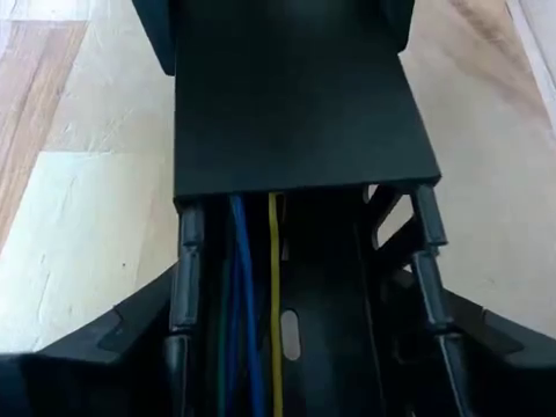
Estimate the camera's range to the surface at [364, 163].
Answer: Its depth is about 8.0 centimeters.
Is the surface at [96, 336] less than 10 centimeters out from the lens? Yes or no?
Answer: yes
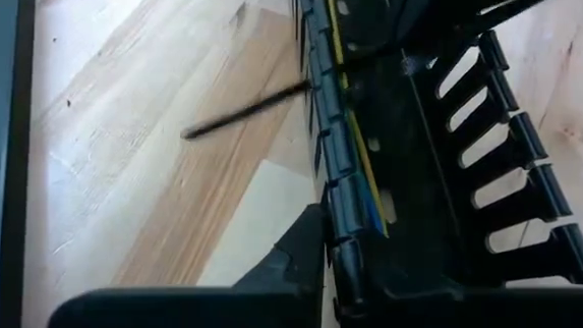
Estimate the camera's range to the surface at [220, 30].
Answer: Its depth is about 15.7 centimeters.
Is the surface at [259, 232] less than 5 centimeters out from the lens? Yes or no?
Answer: no
